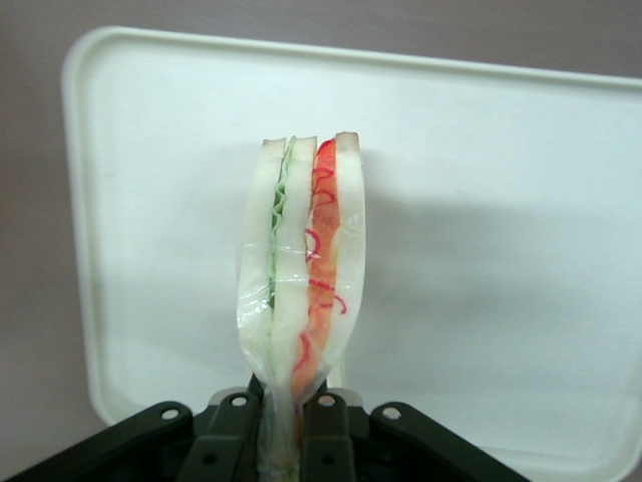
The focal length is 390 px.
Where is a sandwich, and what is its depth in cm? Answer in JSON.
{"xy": [300, 271], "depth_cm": 13.2}
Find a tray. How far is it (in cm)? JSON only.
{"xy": [502, 221], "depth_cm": 23.2}
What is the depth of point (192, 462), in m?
0.085
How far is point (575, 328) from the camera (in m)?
0.248
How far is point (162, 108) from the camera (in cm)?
22.5
